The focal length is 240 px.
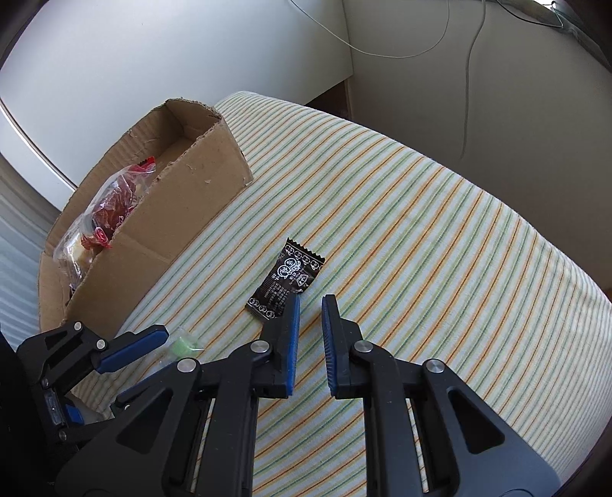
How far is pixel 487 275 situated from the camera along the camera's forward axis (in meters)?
0.114

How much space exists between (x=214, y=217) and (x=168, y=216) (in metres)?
0.043

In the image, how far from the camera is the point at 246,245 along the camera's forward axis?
16.1 cm

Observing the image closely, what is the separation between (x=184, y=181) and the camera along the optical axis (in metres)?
0.136

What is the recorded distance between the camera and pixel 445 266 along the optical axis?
0.125 metres

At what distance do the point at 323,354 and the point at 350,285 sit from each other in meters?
0.042

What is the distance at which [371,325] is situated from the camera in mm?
120

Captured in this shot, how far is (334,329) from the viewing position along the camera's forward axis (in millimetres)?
90

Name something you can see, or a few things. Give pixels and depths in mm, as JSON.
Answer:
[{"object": "packet", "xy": [285, 285], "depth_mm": 133}, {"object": "table", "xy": [440, 229], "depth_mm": 136}]

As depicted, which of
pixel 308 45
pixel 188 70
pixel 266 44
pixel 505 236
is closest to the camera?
pixel 505 236

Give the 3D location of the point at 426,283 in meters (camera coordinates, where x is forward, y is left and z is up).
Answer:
(0.123, -0.070, -0.024)

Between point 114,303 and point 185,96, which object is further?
point 185,96

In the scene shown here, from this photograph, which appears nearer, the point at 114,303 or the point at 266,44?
the point at 114,303

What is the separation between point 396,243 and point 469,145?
44.8 centimetres

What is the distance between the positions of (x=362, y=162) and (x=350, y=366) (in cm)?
14.6

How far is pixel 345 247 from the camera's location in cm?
14.5

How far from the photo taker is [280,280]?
13.5cm

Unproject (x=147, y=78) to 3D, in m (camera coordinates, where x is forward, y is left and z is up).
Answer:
(0.208, 0.219, 0.225)
